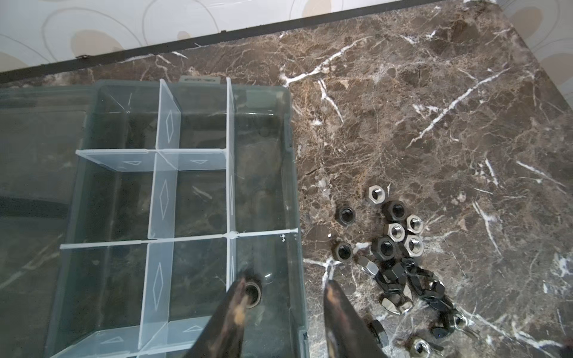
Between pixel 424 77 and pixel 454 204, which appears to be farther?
pixel 424 77

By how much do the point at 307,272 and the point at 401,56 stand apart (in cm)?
34.7

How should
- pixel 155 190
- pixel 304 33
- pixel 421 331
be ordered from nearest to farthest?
1. pixel 155 190
2. pixel 421 331
3. pixel 304 33

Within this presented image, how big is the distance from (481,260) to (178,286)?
0.369 meters

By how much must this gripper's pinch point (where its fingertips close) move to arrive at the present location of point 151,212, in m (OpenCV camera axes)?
(-0.109, -0.023, 0.070)

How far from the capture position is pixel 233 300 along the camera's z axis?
0.079 m

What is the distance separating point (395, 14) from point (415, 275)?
0.397m

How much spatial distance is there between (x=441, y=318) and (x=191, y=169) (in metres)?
0.335

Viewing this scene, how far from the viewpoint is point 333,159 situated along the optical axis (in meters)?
0.267

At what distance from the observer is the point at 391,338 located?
0.734 feet

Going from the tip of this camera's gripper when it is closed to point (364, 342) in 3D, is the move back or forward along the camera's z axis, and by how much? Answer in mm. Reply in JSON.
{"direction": "back", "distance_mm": 35}

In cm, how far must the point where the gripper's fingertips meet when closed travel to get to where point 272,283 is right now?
13.6

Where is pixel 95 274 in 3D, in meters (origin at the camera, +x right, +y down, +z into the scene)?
(-0.176, 0.085, 0.186)

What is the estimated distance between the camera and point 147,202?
0.219 metres

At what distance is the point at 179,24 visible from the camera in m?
0.289

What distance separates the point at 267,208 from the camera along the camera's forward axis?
0.238 metres

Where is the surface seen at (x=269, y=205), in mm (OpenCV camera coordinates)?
(-18, 31, 239)

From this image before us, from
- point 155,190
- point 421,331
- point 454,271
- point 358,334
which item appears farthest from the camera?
point 454,271

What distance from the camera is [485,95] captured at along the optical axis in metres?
0.334

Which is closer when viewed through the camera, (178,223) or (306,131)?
(178,223)

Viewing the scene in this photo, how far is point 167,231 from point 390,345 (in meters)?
0.264

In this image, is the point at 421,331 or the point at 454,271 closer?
the point at 421,331

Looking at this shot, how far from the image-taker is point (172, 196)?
0.213 m

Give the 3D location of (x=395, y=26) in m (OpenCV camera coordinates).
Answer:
(0.191, -0.244, 0.345)

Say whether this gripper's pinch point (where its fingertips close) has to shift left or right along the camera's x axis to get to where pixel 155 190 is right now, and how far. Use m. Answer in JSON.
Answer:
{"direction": "left", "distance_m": 0.110}

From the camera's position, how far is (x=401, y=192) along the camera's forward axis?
0.269 metres

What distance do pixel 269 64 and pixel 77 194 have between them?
25.6 cm
